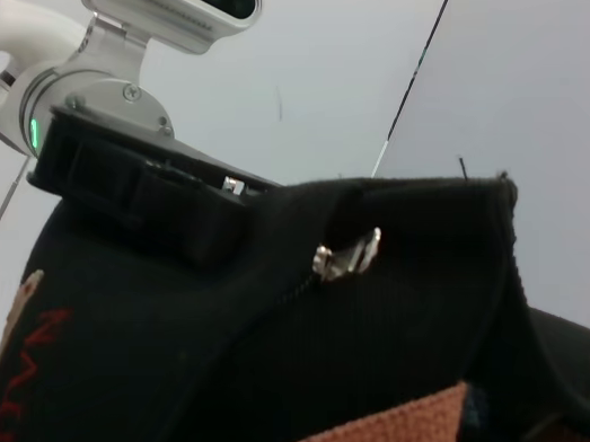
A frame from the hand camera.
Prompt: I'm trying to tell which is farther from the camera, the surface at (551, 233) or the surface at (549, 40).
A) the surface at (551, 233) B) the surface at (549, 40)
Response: B)

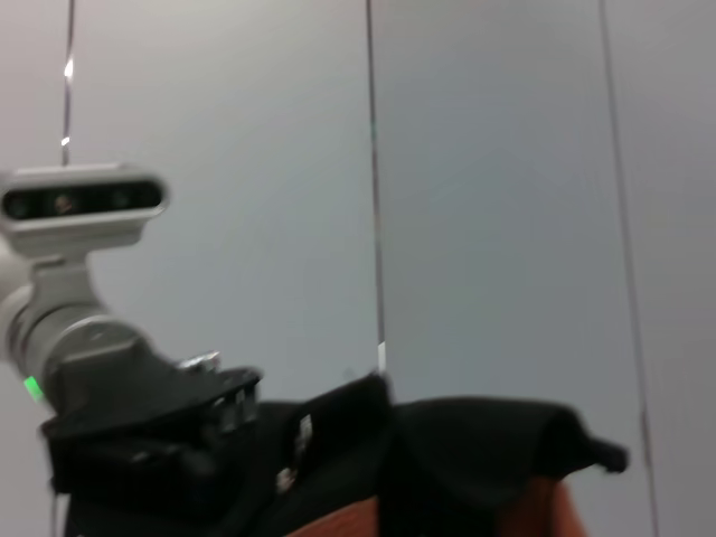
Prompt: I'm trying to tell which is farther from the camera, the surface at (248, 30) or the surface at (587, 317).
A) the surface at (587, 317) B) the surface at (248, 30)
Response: B)

